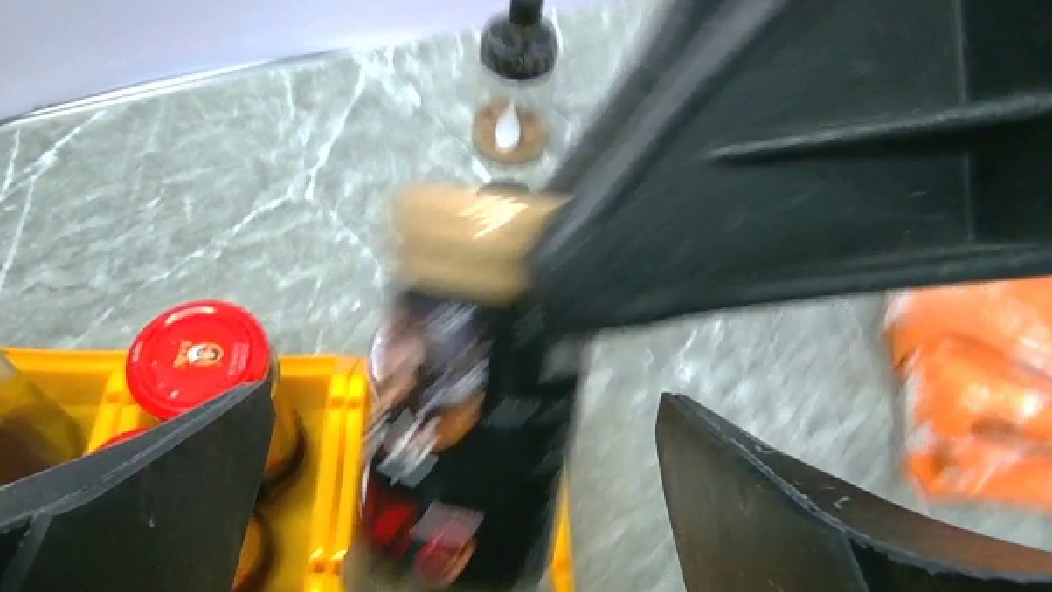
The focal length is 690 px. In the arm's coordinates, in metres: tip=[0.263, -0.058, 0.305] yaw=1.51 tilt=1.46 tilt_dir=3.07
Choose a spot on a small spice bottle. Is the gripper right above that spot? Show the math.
Small spice bottle: at (518, 39)
Going straight down, the gripper lands at: (463, 405)
Offset right in the picture ≈ 0.033 m
Offset up in the picture ≈ 0.385 m
Picture right, in the arm's axes = (cos(yaw), sin(yaw)) = (cos(1.51), sin(1.51)) = (0.061, 0.998)
Picture up, in the arm's axes = (-sin(yaw), cos(yaw)) = (-0.998, 0.061)
Move = offset right × picture right + offset up × picture up = 0.033 × (0.061, 0.998) + 0.385 × (-0.998, 0.061) = (-0.382, 0.056) m
New position = tip + move = (0.263, -0.058) + (-0.382, 0.056) = (-0.119, -0.002) m
Length of the move = √((-0.382)² + 0.056²) = 0.386 m
Lined up (within 0.02 m)? 0.386 ≥ 0.02, so no
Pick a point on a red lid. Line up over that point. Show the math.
Red lid: at (207, 346)
Going straight down, the gripper lands at: (463, 405)
Offset right in the picture ≈ -0.120 m
Offset up in the picture ≈ 0.100 m
Picture right, in the arm's axes = (cos(yaw), sin(yaw)) = (cos(1.51), sin(1.51)) = (0.061, 0.998)
Picture up, in the arm's axes = (-sin(yaw), cos(yaw)) = (-0.998, 0.061)
Move = offset right × picture right + offset up × picture up = -0.120 × (0.061, 0.998) + 0.100 × (-0.998, 0.061) = (-0.107, -0.114) m
New position = tip + move = (0.263, -0.058) + (-0.107, -0.114) = (0.156, -0.172) m
Length of the move = √((-0.107)² + (-0.114)²) = 0.156 m
Lined up already (within 0.02 m)? 0.156 ≥ 0.02, so no
